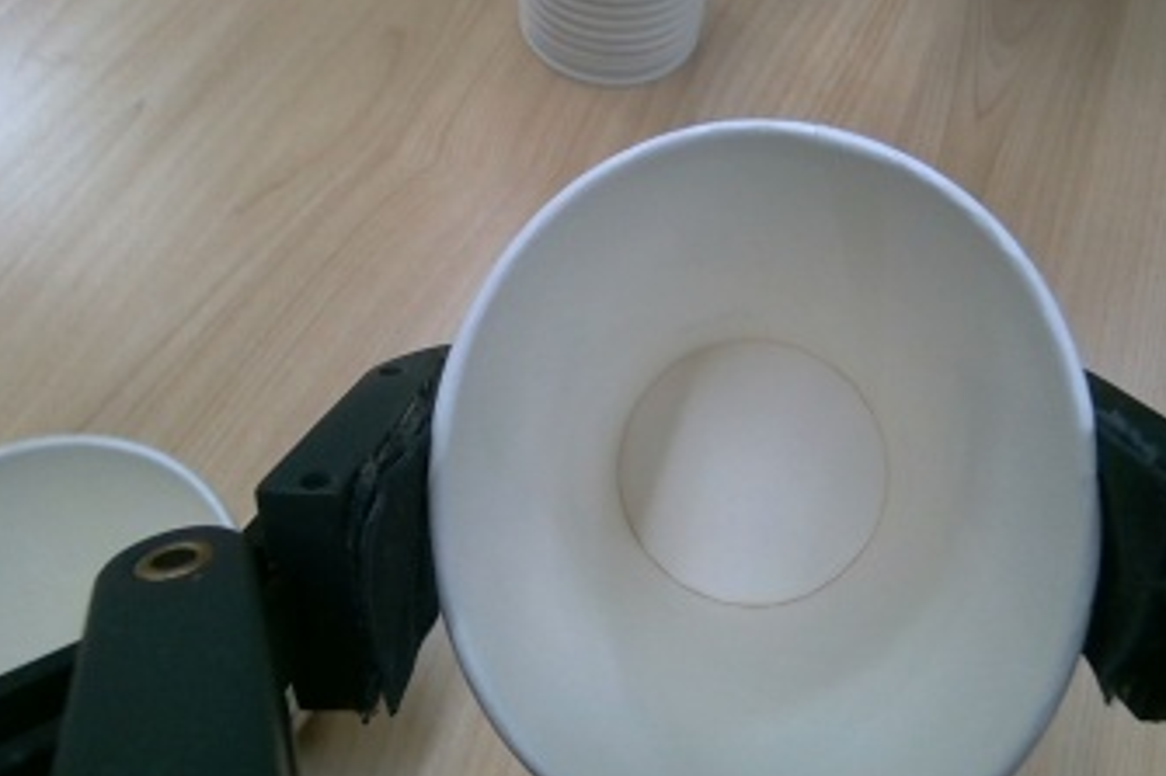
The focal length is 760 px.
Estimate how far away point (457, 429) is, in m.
0.08
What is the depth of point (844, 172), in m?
0.09
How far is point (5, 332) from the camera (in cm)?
23.0
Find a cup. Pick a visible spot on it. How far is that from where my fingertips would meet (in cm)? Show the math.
Where the fingertips would meet: pixel (708, 436), depth ≈ 11.4 cm
Cup: pixel (757, 474), depth ≈ 13.1 cm
Forward = object depth − fingertip depth = 13.1 − 11.4 = 1.7 cm
Right of the fingertips ≈ 1.0 cm
Down from the fingertips ≈ 0.8 cm
Straight-line distance = √(forward² + right² + down²) = √(1.7² + 1.0² + 0.8²) = 2.1 cm
